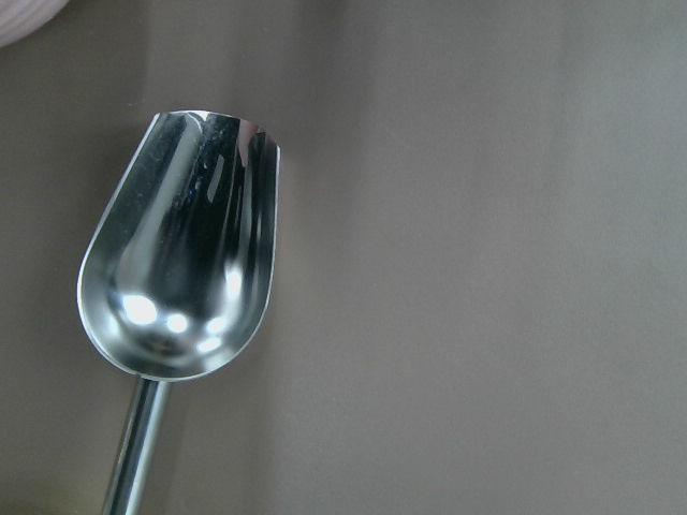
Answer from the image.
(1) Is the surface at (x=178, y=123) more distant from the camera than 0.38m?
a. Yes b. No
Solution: b
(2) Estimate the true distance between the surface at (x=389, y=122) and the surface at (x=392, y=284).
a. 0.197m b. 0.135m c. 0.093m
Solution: c
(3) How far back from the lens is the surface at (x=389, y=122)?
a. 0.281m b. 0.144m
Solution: a
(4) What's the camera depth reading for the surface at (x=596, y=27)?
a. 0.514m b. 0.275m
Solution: b
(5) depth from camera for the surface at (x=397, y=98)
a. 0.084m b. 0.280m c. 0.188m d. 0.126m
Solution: b
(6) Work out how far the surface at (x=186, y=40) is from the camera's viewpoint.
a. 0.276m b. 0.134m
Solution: a
